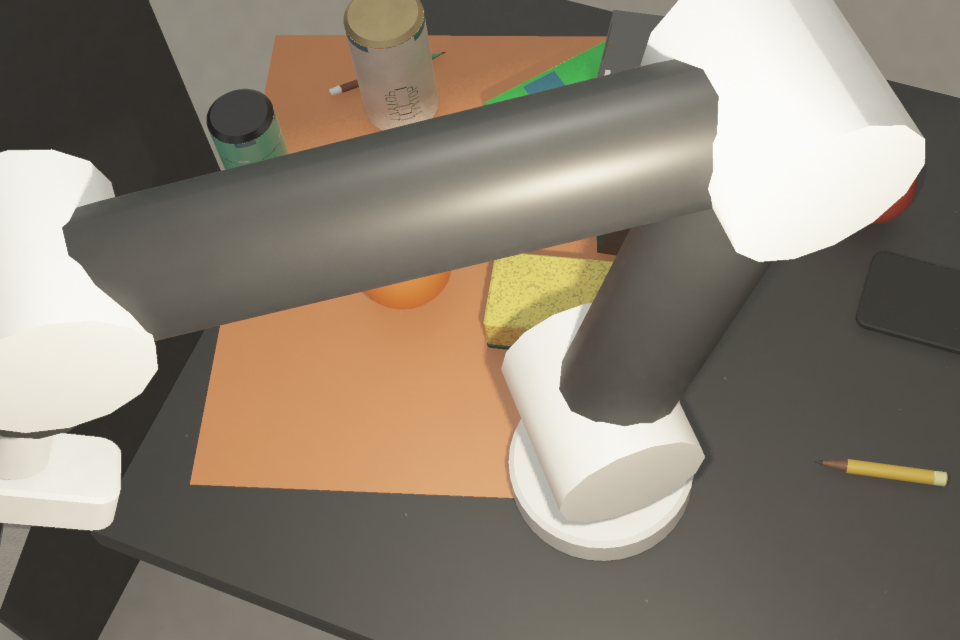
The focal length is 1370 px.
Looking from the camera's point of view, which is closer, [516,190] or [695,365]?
[516,190]

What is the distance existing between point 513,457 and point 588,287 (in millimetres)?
151

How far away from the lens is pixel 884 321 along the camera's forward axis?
106.4 cm

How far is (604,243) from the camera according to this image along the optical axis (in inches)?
43.61

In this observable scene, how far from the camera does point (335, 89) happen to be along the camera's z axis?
1220 millimetres

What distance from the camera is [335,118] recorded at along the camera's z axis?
3.979ft

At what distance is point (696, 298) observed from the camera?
75.9 cm

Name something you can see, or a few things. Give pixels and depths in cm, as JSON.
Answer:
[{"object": "pen", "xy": [888, 471], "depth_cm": 100.2}]

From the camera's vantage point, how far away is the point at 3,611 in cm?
165.4

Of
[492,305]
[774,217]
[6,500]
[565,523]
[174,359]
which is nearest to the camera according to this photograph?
[774,217]

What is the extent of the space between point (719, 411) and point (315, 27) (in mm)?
1581

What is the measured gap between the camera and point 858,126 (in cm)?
62.5

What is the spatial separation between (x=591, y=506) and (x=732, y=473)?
0.521 ft

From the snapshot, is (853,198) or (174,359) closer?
(853,198)

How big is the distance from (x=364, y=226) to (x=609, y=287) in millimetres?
192

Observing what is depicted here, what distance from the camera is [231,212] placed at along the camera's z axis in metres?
0.68

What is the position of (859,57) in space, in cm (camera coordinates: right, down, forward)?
(18.2, -12.6, 65.7)

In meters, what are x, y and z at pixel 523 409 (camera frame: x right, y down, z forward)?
(0.029, 0.060, 0.923)
